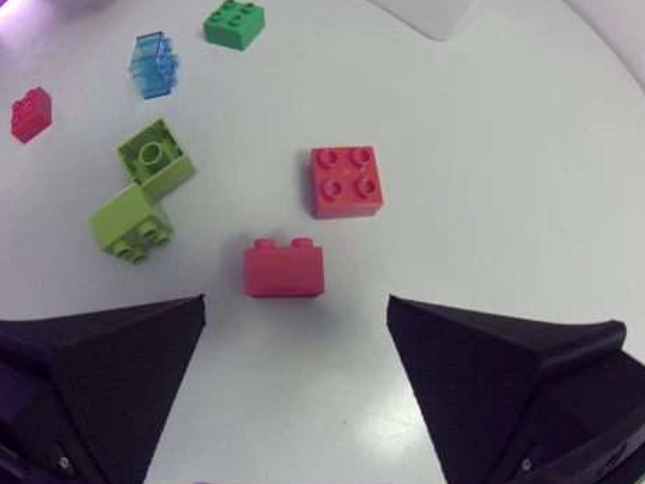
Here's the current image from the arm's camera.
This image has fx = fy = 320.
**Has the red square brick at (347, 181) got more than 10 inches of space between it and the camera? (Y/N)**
N.

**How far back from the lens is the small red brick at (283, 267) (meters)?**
0.127 meters.

